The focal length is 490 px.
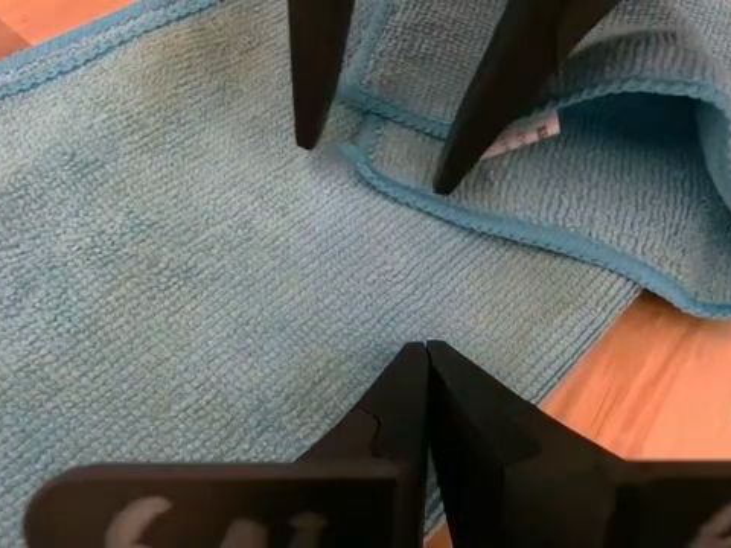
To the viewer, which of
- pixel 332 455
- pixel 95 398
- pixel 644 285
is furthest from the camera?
pixel 644 285

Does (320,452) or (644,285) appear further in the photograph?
(644,285)

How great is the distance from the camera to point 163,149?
0.117m

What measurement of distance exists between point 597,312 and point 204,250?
0.300 feet

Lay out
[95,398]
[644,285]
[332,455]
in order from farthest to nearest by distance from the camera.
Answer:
1. [644,285]
2. [95,398]
3. [332,455]

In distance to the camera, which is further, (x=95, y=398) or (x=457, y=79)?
(x=457, y=79)

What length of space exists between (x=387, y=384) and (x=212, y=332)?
0.042m

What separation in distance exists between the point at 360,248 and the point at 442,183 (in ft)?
0.080

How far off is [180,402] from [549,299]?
0.084 meters

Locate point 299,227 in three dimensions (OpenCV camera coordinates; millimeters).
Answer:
(-15, -11, 115)

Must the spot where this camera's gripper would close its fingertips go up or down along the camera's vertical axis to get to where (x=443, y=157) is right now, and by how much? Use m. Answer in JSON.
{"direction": "up", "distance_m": 0.046}

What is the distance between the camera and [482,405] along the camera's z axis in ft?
0.239

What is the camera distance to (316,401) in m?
0.101

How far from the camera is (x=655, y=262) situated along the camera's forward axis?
119mm

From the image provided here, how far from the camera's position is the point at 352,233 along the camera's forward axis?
116 millimetres

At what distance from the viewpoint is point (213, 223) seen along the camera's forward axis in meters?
0.113

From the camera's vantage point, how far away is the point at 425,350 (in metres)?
0.099

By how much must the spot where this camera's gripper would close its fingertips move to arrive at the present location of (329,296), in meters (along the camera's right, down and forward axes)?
(-0.020, -0.015, 0.000)

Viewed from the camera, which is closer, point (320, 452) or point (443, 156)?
point (320, 452)

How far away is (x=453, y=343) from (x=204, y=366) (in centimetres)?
5.3

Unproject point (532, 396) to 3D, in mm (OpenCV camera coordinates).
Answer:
(36, 27, 106)

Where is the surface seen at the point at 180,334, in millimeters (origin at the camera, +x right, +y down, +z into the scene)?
(-38, 12, 102)

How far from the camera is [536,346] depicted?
110 mm

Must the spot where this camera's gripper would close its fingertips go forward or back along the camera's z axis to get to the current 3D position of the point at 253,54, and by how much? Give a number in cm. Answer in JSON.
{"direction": "forward", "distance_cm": 2.2}

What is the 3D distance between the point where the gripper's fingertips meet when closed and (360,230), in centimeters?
3.4

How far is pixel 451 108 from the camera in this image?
0.128m

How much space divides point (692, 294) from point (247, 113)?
118 mm
